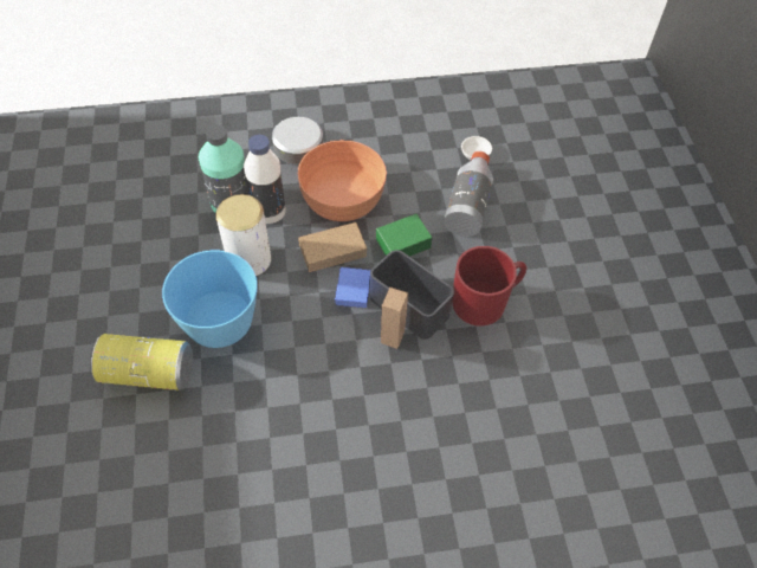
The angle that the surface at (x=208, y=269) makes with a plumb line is 11°.
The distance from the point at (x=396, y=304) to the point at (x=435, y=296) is 0.124 m.
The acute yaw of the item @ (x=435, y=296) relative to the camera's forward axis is 50°.
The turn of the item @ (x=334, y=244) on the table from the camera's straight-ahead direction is 69°.
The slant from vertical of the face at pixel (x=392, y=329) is 0°.
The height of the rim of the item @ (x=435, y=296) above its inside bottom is 0.061 m.
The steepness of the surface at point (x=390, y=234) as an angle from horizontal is 0°.
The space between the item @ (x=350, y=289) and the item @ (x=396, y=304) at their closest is 0.044 m.
